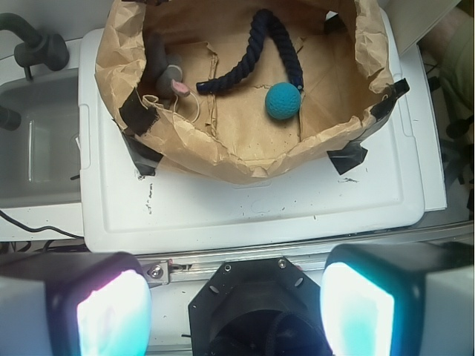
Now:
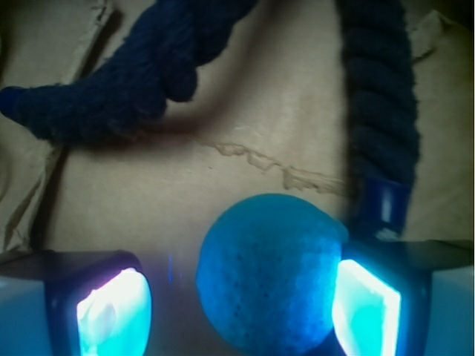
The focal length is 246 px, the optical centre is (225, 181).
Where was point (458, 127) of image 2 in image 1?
[315, 63]
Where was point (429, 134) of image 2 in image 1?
[307, 68]
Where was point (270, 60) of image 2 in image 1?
[262, 61]
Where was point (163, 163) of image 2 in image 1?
[242, 94]
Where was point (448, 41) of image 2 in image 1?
[306, 42]
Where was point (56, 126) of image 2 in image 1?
[221, 85]
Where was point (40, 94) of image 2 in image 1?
[213, 80]
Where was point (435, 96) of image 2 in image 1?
[306, 58]
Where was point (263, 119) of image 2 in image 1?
[264, 76]
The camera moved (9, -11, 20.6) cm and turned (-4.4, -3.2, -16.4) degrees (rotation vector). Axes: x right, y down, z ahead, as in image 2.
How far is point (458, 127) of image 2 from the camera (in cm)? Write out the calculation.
Match in image 1: (315, 63)
Lens distortion: too large to triangulate
Depth by eye ≈ 7.3 cm
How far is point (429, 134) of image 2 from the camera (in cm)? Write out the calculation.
Match in image 1: (307, 68)
Lens distortion: too large to triangulate
Depth by eye ≈ 7.4 cm
